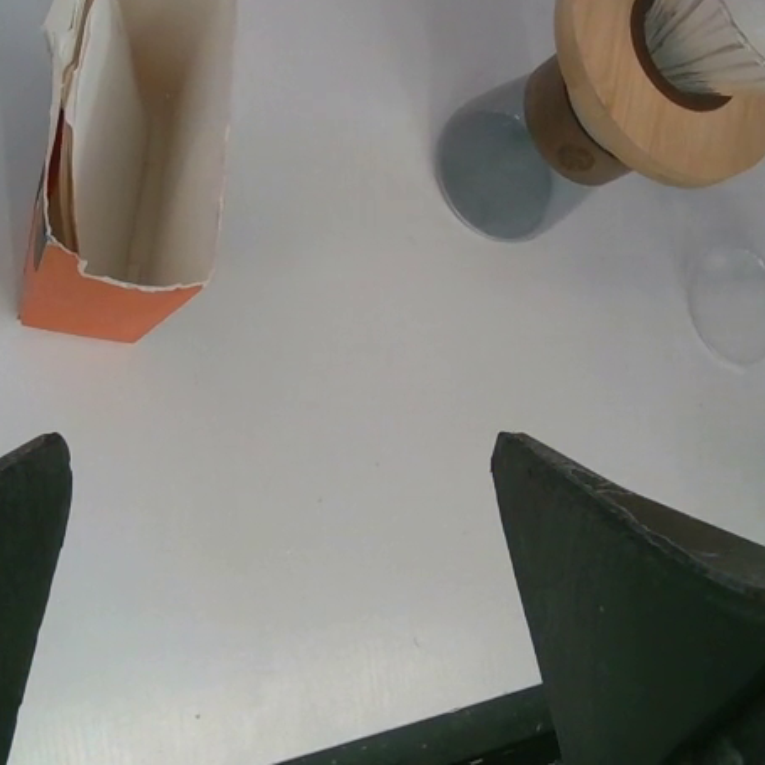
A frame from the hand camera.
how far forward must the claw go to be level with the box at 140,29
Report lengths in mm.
245 millimetres
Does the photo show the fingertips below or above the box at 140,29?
below
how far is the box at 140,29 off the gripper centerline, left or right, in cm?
6.6 centimetres left
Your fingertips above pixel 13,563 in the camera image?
yes
